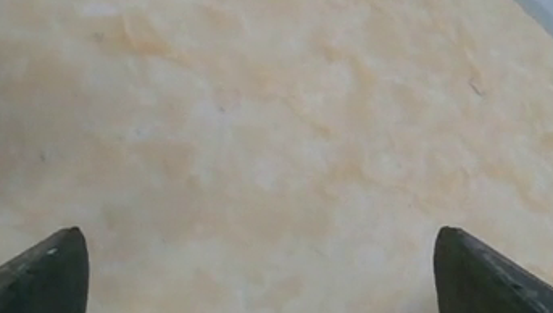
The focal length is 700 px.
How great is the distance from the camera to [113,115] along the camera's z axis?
1.361 feet

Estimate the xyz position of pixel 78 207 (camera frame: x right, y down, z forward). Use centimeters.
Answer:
(-11.1, 2.8, 39.2)

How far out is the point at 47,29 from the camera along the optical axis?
0.419 meters

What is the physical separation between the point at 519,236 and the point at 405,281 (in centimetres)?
9.8

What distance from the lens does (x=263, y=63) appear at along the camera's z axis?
45.8 cm

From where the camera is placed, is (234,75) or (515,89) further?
(515,89)

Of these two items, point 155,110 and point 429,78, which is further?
point 429,78

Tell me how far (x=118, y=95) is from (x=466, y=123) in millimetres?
243

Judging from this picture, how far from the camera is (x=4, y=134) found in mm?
392

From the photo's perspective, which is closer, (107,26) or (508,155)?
(107,26)

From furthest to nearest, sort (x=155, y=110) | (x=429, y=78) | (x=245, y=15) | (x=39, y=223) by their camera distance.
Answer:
(x=429, y=78) → (x=245, y=15) → (x=155, y=110) → (x=39, y=223)

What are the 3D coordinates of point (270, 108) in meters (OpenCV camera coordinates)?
(-0.004, -0.031, 0.449)

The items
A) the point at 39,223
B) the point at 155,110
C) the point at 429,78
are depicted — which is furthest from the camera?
the point at 429,78

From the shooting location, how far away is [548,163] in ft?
1.667

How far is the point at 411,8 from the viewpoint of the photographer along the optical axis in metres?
0.512

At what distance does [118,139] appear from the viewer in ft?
1.351

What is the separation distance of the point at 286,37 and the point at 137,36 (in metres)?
0.099

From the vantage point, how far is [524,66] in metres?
0.530

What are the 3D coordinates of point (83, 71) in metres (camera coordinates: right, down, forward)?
(-0.116, -0.051, 0.417)

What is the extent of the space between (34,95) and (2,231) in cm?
8.1

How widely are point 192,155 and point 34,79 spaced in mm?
102

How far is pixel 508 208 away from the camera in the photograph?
48.4cm
